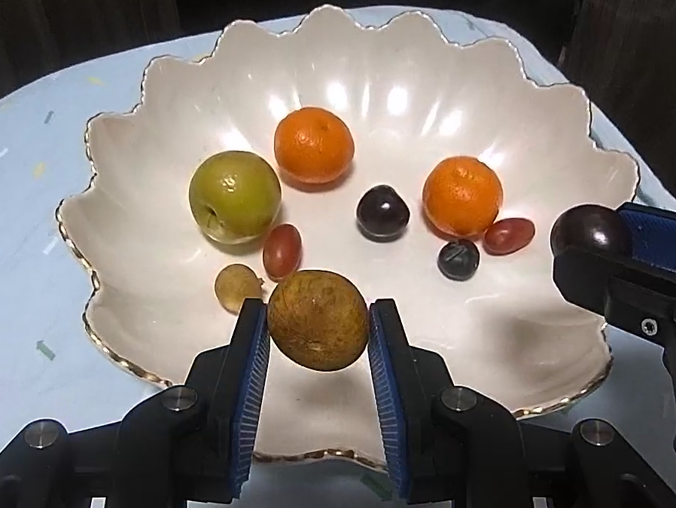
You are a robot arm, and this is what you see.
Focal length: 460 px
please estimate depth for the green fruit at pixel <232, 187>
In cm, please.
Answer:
22.0 cm
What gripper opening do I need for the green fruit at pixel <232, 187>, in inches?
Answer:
1.8 in
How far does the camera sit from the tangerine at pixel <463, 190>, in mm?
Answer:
229 mm
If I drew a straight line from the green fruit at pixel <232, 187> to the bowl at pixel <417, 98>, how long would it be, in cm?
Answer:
14.8 cm
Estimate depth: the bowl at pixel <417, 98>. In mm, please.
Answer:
300 mm
